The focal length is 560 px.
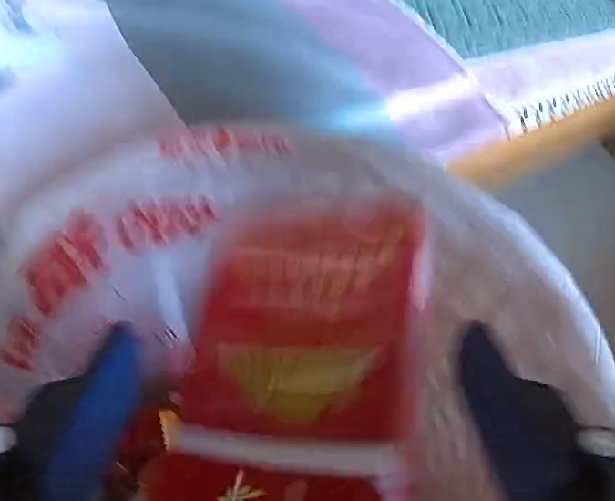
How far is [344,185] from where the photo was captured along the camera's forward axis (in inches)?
11.00

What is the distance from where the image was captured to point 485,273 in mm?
265

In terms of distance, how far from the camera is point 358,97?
40.9 centimetres

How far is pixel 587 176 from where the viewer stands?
3.807 ft

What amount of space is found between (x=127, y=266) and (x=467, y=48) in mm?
409

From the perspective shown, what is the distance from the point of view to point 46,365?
0.24 m

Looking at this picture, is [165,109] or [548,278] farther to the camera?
[165,109]

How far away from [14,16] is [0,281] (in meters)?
0.20

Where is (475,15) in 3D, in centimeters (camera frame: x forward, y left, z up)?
(57.0, -19.0, 25.9)

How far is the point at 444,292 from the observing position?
0.29 m

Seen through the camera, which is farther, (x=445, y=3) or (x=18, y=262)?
(x=445, y=3)

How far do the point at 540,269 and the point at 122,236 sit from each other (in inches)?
7.78

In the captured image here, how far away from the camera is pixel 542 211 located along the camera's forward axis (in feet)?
3.38

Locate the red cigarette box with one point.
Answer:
[300,407]

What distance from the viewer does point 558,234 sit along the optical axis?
101.3 centimetres

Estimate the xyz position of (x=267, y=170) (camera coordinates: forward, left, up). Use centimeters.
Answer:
(27.1, 2.0, 3.9)

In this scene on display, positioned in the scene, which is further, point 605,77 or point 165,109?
point 605,77

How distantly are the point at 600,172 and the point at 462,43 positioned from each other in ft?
2.83

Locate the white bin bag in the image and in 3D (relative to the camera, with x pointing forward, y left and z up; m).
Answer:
[499,261], at (0.258, -0.092, -0.006)
